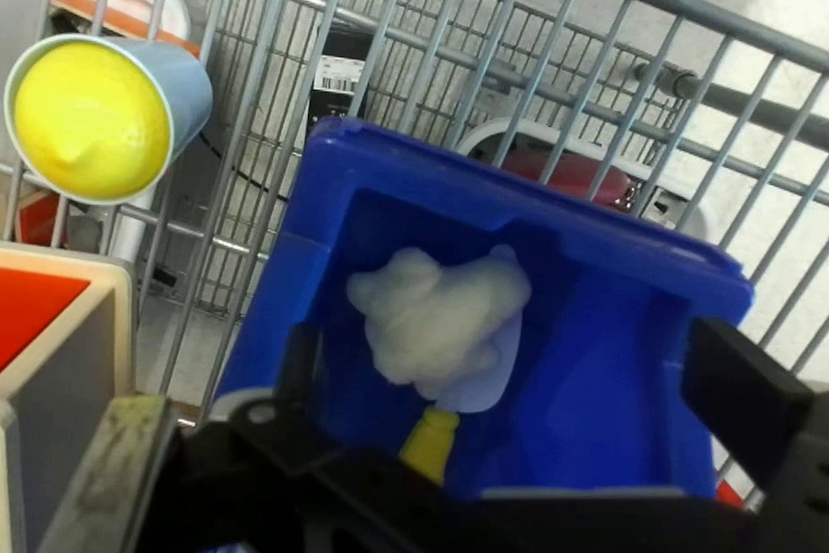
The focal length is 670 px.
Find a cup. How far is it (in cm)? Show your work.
Pixel: (107, 95)
Edges: (99, 204), (113, 37)
Apparent size = sqrt((113 - 99)^2 + (204 - 37)^2) = 168 px
Physical size ≈ 4.9 cm
Depth = focal length * physical size / apparent size = 670 * 4.9 / 168 = 19.5 cm
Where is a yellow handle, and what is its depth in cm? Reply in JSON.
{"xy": [426, 449], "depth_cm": 28.5}
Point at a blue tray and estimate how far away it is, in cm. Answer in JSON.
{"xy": [587, 427], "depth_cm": 24.0}
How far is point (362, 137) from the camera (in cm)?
19.9
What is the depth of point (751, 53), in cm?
93.7
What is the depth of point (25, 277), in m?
0.274
